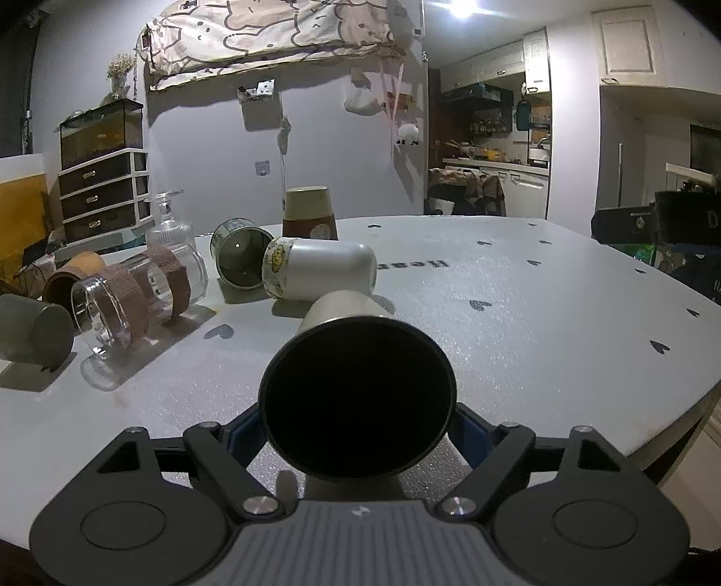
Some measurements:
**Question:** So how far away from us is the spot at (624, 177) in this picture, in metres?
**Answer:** 1.37 m

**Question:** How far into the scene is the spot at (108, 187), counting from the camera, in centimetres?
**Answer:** 84 cm

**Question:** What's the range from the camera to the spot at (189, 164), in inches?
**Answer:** 42 in

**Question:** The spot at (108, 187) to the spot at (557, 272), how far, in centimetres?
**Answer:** 128 cm

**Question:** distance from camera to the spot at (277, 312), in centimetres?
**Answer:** 32 cm

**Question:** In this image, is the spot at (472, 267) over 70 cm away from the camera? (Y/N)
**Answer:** N

